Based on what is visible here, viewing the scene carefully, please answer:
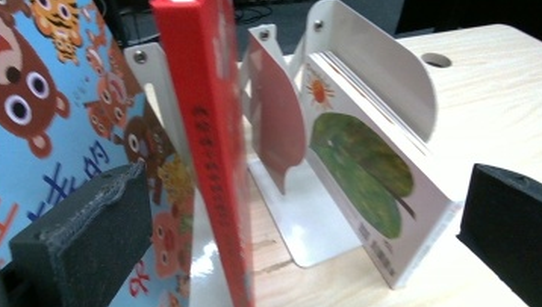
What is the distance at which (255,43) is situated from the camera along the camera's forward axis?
10.41 inches

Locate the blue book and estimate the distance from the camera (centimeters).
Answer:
[24, 114], 13.3 centimeters

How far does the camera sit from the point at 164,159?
0.27m

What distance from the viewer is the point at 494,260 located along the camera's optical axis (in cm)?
8.0

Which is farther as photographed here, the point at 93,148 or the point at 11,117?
the point at 93,148

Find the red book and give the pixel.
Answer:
[214, 159]

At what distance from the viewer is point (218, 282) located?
27.5cm

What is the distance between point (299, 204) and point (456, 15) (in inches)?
66.26

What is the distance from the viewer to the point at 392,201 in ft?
0.80

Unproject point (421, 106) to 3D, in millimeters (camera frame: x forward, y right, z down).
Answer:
(216, 100, -31)

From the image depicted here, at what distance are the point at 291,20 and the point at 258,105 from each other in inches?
79.43

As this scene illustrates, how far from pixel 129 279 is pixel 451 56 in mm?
596

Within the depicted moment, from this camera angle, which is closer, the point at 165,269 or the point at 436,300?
the point at 165,269

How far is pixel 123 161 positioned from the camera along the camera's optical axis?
8.03 inches

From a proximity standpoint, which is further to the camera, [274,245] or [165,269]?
[274,245]

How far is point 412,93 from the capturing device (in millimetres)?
220

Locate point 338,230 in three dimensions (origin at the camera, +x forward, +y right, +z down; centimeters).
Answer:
(31.4, 6.5, 7.4)

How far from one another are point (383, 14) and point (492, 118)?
2106 mm

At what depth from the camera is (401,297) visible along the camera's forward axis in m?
0.27
